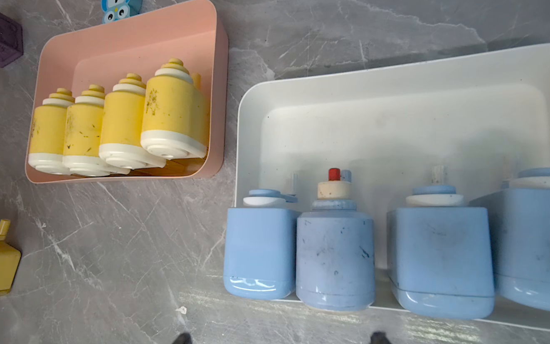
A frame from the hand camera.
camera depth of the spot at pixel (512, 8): 25.3 centimetres
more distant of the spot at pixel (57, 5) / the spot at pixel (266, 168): the spot at pixel (57, 5)
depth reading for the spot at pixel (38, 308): 37.4 centimetres
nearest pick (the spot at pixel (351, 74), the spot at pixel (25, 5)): the spot at pixel (351, 74)
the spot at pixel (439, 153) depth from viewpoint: 24.8 centimetres
